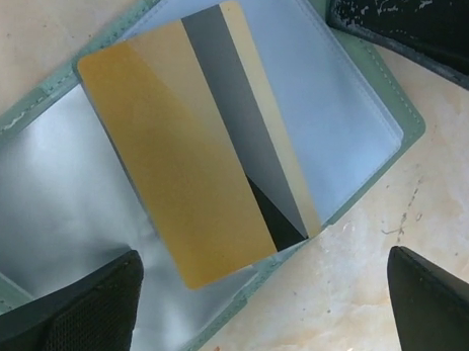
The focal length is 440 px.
- Swinging the camera to the left, is the card holder near 25,211 lost from view earlier or later than the middle of the current shot?
- Later.
- Which side should I shove the card holder near 25,211 from, left or right, so it slides out of the frame across the closer side edge?
- Right.
